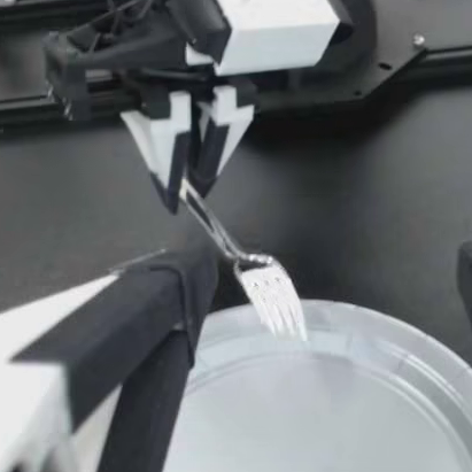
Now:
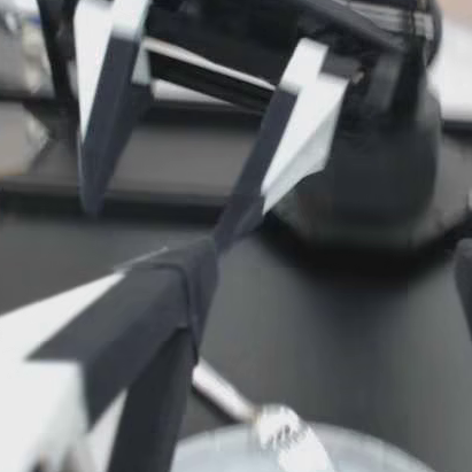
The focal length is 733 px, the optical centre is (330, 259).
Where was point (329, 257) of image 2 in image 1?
[280, 125]
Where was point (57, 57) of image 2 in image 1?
out of view
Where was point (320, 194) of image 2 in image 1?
hidden
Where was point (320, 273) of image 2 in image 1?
[274, 143]
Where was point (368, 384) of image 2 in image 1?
[336, 246]
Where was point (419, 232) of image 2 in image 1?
[367, 81]
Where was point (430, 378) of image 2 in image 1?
[398, 228]
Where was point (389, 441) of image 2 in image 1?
[365, 298]
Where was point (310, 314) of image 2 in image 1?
[269, 186]
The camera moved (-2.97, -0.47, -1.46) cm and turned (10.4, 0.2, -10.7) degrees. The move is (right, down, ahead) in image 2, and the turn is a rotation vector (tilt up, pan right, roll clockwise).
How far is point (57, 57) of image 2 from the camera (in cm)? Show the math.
In image 1: out of view, so can't triangulate
Depth by eye ≈ 74.1 cm
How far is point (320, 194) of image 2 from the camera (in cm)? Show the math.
In image 1: hidden, so can't triangulate
Depth by eye ≈ 61.0 cm
